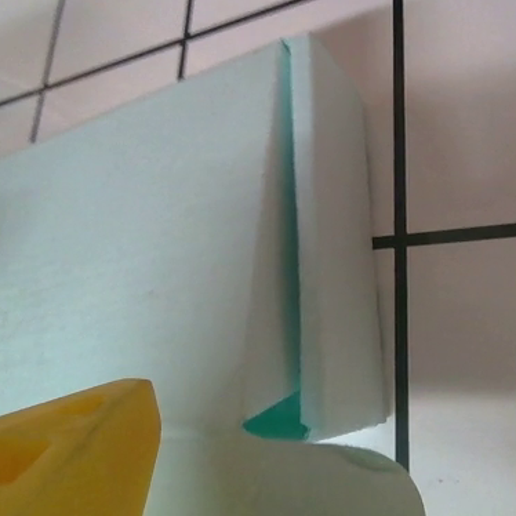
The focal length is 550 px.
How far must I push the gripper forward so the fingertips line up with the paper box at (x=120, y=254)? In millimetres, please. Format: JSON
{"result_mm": 54}
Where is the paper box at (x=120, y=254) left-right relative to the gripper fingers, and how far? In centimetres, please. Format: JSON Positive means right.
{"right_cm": -5.6}
